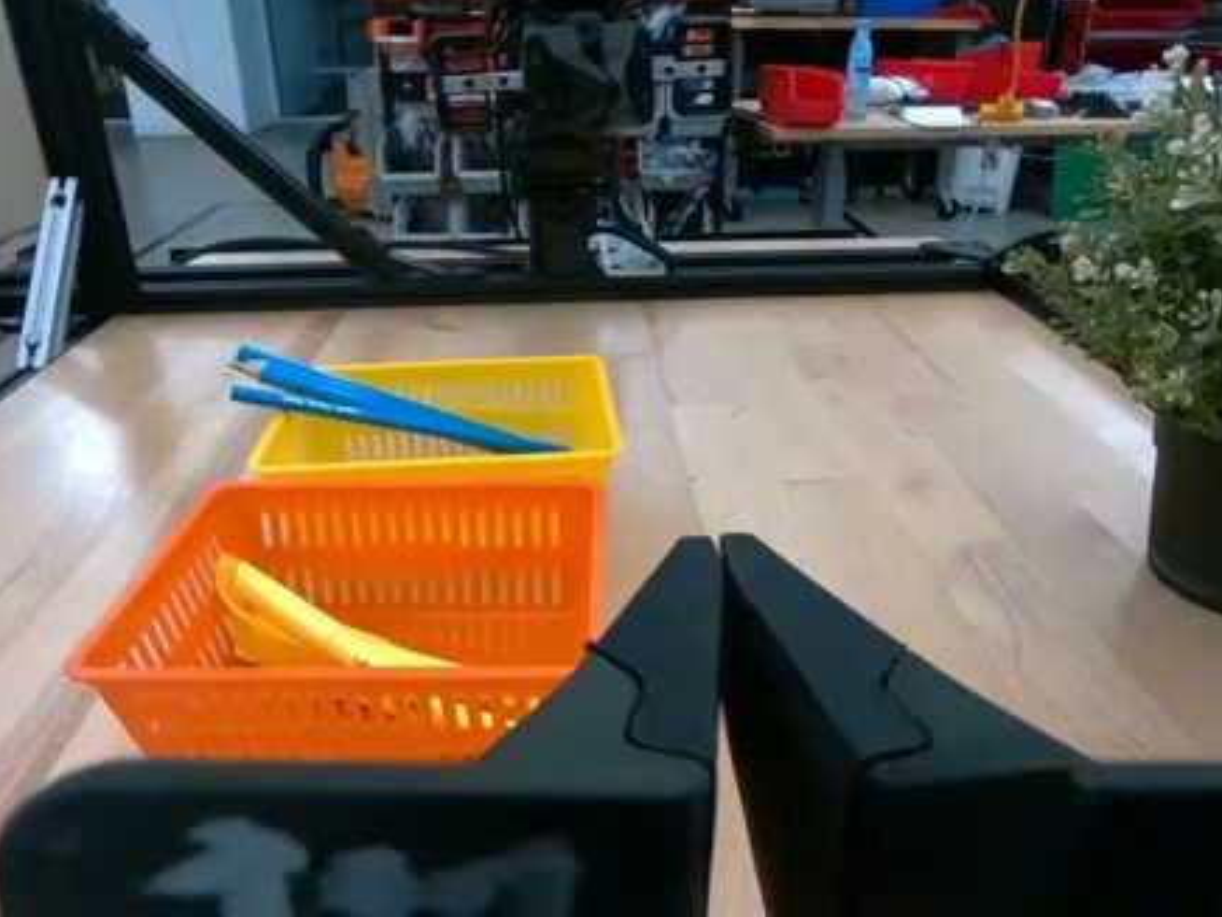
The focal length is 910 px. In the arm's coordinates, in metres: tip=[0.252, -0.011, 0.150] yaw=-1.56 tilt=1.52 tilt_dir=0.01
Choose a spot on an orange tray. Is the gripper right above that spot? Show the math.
Orange tray: at (455, 565)
Where the gripper would land: below the picture
Error right in the picture ≈ -0.078 m
Error up in the picture ≈ 0.210 m
Picture right, in the arm's axes = (cos(yaw), sin(yaw)) = (cos(-1.56), sin(-1.56)) = (0.011, -1.000)
Picture up, in the arm's axes = (-sin(yaw), cos(yaw)) = (1.000, 0.011)
Move = error right × picture right + error up × picture up = -0.078 × (0.011, -1.000) + 0.210 × (1.000, 0.011) = (0.209, 0.080) m
New position = tip + move = (0.252, -0.011) + (0.209, 0.080) = (0.461, 0.069) m
Distance to move = √(0.209² + 0.080²) = 0.224 m
Lined up (within 0.02 m)? 0.224 ≥ 0.02, so no
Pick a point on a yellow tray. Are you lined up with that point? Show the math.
Yellow tray: at (542, 396)
Where the gripper would land: below the picture
Error right in the picture ≈ -0.053 m
Error up in the picture ≈ 0.333 m
Picture right, in the arm's axes = (cos(yaw), sin(yaw)) = (cos(-1.56), sin(-1.56)) = (0.011, -1.000)
Picture up, in the arm's axes = (-sin(yaw), cos(yaw)) = (1.000, 0.011)
Move = error right × picture right + error up × picture up = -0.053 × (0.011, -1.000) + 0.333 × (1.000, 0.011) = (0.332, 0.057) m
New position = tip + move = (0.252, -0.011) + (0.332, 0.057) = (0.584, 0.046) m
Distance to move = √(0.332² + 0.057²) = 0.337 m
Lined up (within 0.02 m)? 0.337 ≥ 0.02, so no
